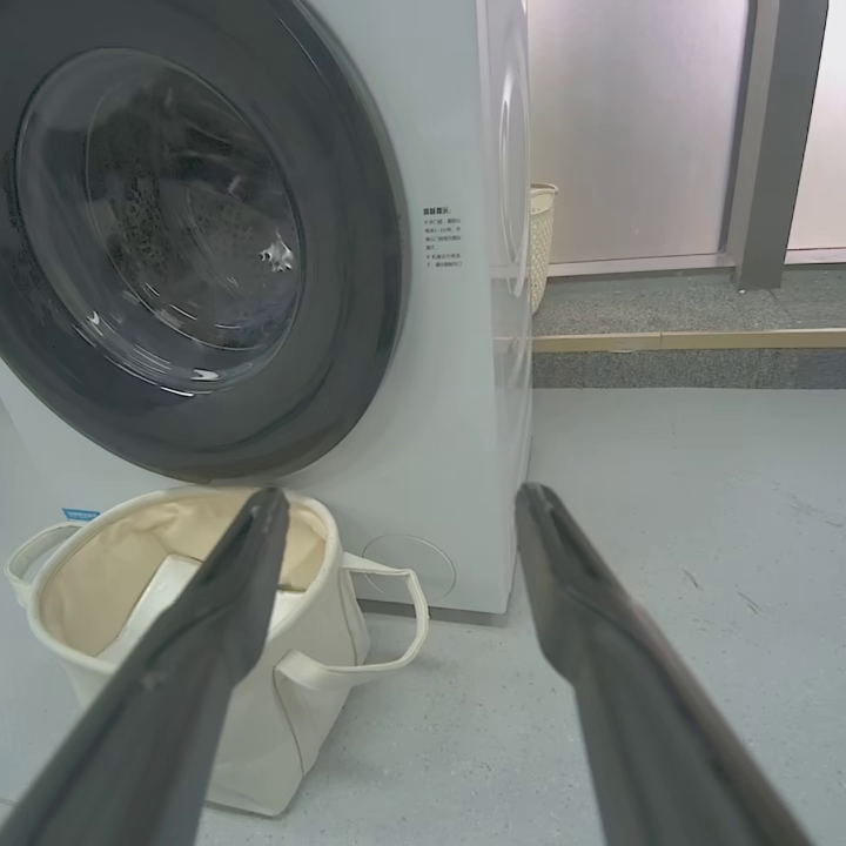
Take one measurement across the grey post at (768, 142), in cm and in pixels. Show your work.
Physical size ≈ 11.9 cm
Edge pixels: (738, 139), (804, 147)
Apparent size = √((804 - 738)² + (147 - 139)²) = 66 px
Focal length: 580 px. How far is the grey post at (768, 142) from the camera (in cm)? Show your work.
Depth = focal length · physical size / apparent size = 580 · 11.9 / 66 = 104.6 cm
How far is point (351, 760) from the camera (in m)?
0.566
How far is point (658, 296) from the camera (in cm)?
124.0
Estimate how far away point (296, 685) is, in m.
0.493
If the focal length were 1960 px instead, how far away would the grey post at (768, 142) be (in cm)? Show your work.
Depth = focal length · physical size / apparent size = 1960 · 11.9 / 66 = 353.4 cm
